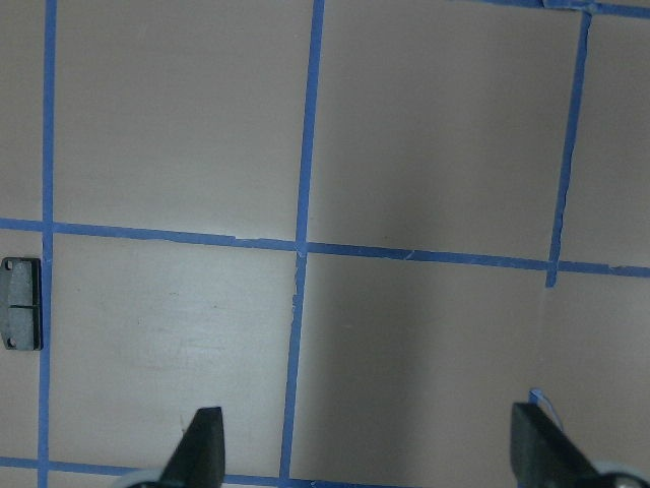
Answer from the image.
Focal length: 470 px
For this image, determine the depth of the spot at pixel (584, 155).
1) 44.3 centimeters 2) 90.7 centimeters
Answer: 1
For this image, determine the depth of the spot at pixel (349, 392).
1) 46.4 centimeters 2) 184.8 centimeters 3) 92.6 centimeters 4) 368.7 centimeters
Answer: 1
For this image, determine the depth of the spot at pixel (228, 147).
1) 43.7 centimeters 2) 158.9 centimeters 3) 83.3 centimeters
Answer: 1
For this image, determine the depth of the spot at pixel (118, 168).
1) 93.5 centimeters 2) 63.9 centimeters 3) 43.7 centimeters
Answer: 3
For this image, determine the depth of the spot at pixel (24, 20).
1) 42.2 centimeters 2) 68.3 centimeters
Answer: 1
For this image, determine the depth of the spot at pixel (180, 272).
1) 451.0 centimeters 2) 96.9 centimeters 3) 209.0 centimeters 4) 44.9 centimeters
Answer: 4
